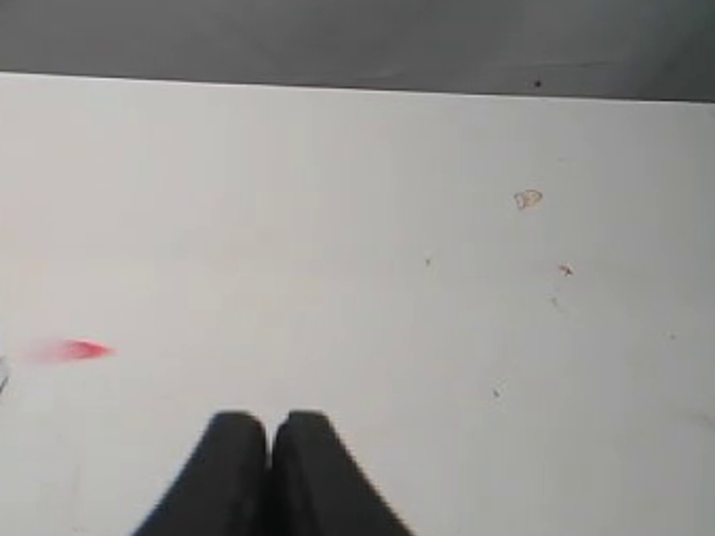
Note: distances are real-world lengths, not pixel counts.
Straight-line distance, pixel column 70, row 269 to pixel column 694, row 275? Round it. Don't use digits. -> Thirty centimetres.
Distance of pixel column 72, row 85 relative to pixel column 283, row 112? Round it. Don't use digits. -> Fifteen centimetres.
Is pixel column 675, row 222 in excess of 100 centimetres from the lens? Answer yes or no. -> No.
Need depth of pixel column 283, row 112 from the camera. Round it. Don't use digits. -> Sixty-seven centimetres.
How far into the scene is pixel column 102, row 247, counting from the camera? Round it. Don't use digits. -> Fifty-two centimetres.
Is it the case that pixel column 72, row 85 lies farther from the camera than pixel column 694, row 275? Answer yes or no. -> Yes.
Report the depth value at pixel column 70, row 269. Round it. Don't use digits. -> Fifty centimetres.
